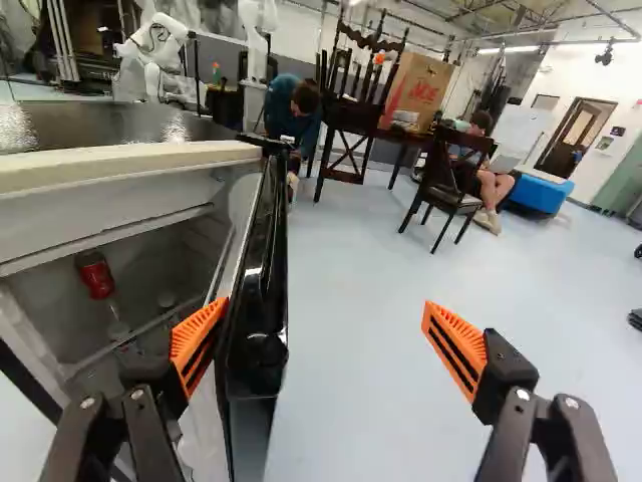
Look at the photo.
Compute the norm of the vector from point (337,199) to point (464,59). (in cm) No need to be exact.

Close to 685 centimetres.

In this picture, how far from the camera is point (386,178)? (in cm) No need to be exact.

The camera is 374 centimetres from point (386,178).

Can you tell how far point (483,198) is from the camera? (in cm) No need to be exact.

Point (483,198) sits about 275 centimetres away.

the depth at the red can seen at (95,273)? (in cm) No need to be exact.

Looks like 53 centimetres.

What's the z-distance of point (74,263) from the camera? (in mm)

I'd estimate 521 millimetres.

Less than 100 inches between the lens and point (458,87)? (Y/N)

N.

